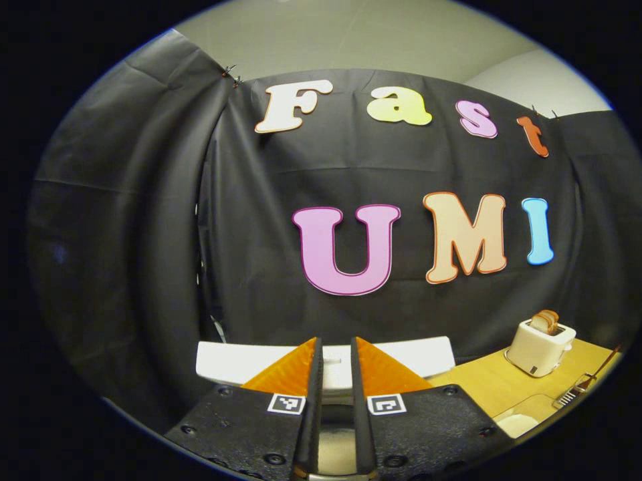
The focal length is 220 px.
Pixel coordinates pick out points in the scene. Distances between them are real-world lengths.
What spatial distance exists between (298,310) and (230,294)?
20.7cm

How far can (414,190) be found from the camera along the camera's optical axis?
1.879 feet

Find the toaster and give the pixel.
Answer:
(539, 346)

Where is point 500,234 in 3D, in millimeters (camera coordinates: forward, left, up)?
(537, -604, 27)

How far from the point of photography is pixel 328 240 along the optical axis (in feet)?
2.019

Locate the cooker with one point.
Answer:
(226, 361)

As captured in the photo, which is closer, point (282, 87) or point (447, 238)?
point (447, 238)

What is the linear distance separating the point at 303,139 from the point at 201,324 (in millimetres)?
718

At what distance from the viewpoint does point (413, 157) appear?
57.4 centimetres

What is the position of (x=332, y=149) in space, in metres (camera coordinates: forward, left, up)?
(0.610, -0.029, 0.323)

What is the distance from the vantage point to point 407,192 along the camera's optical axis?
57.5 centimetres

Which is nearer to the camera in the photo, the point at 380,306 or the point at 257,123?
the point at 380,306

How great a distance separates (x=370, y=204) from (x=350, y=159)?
0.169 m

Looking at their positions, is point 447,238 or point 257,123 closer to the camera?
point 447,238

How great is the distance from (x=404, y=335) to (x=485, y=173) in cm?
68.7

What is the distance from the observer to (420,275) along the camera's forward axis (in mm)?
572

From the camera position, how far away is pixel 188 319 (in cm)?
47.4

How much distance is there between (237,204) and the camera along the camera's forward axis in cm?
60.0

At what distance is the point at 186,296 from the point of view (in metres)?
0.485
